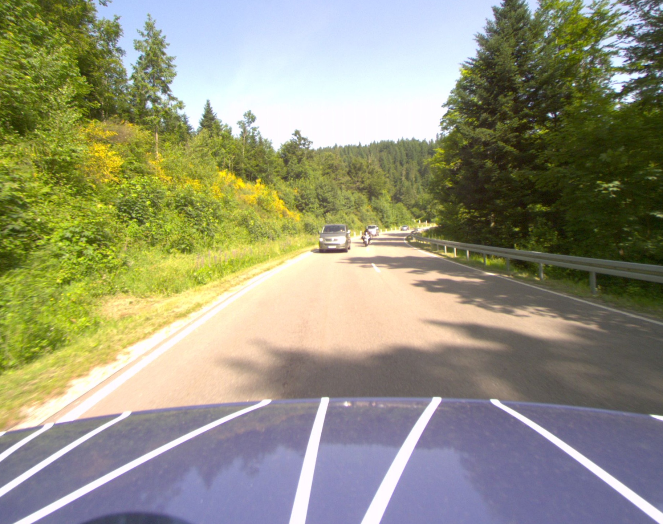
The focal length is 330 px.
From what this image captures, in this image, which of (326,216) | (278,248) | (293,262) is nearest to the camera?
(293,262)

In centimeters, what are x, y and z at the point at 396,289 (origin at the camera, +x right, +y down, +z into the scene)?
(172, 73, 908)

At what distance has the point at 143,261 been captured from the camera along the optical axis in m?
11.2

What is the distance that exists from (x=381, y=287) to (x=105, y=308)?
23.6 ft

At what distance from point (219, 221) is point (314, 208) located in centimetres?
3938

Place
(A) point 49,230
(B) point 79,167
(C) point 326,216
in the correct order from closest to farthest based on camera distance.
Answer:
(A) point 49,230 → (B) point 79,167 → (C) point 326,216

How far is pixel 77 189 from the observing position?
1175 centimetres

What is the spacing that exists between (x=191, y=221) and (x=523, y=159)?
2196 centimetres

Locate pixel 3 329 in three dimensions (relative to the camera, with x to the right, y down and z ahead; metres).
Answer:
(-4.72, 0.96, 4.74)

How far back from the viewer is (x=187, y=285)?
1003cm

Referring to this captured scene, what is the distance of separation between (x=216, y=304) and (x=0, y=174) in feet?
19.5

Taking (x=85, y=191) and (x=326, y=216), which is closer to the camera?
(x=85, y=191)

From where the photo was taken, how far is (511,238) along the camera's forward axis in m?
22.3

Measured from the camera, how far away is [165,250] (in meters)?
13.6

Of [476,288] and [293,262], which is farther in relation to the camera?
[293,262]

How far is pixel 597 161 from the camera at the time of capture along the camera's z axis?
31.6ft

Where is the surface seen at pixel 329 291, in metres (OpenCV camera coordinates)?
(-0.09, 0.78, 9.00)

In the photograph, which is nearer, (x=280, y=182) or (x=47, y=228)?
(x=47, y=228)

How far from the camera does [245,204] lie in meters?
38.6

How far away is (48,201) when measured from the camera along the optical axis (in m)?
10.3

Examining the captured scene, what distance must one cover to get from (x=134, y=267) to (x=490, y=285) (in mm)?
10343

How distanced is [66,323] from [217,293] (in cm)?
321

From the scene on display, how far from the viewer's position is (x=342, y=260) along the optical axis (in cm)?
1760
